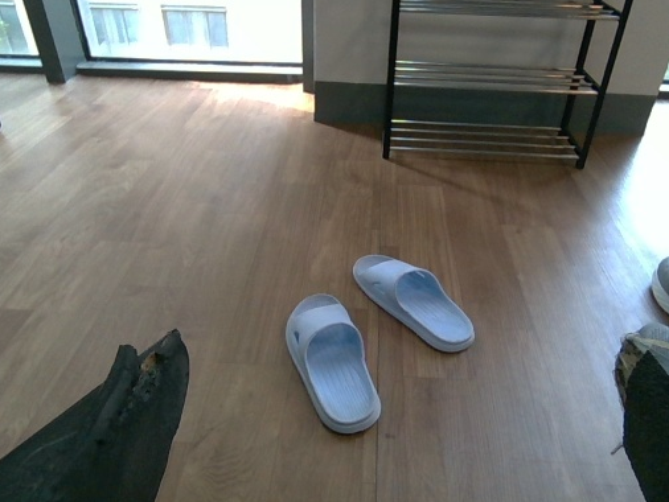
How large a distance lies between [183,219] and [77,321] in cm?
32.0

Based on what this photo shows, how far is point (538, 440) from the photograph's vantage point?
660 mm

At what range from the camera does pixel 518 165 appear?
1.288m

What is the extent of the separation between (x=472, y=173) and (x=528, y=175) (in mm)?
133

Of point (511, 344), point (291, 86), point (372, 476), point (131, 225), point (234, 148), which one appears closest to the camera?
point (372, 476)

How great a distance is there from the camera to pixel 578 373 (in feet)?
2.445

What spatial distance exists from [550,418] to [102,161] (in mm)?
1158

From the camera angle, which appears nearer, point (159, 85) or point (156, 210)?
point (156, 210)

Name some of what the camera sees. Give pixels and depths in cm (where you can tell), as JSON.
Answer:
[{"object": "slides", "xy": [333, 359], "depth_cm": 72.7}, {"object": "rack", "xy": [496, 40]}]

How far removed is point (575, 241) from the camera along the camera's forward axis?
101.3 cm

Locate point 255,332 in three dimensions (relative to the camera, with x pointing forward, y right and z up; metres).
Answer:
(0.813, -0.120, -0.124)

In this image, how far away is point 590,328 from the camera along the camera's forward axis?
0.814 meters

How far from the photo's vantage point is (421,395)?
28.34 inches

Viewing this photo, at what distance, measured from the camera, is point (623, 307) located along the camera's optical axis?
85.3cm

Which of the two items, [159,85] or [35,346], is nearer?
[35,346]

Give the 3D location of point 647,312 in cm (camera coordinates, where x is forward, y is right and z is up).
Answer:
(84.5, 51.2, -10.1)

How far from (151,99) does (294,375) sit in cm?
127.3

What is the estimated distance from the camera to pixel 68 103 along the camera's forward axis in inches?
65.99
